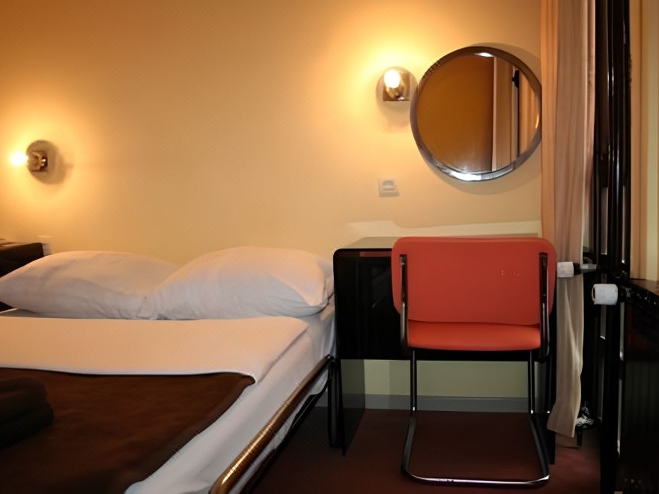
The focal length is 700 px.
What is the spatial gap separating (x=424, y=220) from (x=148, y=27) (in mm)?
1675

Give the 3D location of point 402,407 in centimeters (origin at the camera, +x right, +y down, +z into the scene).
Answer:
(36, 79, 342)

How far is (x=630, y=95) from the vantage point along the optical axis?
1932 millimetres

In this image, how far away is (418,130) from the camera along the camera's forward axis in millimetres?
3258

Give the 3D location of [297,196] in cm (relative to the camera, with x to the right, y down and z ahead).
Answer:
(-16, -25, 341)

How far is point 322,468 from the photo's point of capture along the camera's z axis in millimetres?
2744

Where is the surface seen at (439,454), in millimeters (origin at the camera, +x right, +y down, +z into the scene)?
(451, 849, 2848)

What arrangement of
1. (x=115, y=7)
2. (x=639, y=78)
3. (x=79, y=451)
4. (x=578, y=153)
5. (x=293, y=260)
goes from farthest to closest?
(x=115, y=7) > (x=293, y=260) > (x=578, y=153) > (x=639, y=78) > (x=79, y=451)

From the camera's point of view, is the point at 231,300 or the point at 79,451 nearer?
the point at 79,451

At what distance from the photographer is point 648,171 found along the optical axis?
1.90m

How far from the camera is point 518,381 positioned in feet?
10.9

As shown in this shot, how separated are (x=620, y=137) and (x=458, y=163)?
131 cm

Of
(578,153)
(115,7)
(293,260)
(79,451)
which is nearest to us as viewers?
(79,451)

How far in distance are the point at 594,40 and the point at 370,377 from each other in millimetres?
1879

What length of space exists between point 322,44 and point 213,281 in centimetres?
127

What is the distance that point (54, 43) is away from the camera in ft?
11.7

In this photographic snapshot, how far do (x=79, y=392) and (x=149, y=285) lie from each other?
1.22 m

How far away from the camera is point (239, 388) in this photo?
6.29 feet

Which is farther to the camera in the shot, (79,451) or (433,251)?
(433,251)

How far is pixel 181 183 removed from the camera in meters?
3.52

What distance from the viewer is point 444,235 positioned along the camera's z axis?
131 inches

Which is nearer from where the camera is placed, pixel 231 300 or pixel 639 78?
pixel 639 78

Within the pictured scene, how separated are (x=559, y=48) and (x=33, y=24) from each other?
2621 millimetres
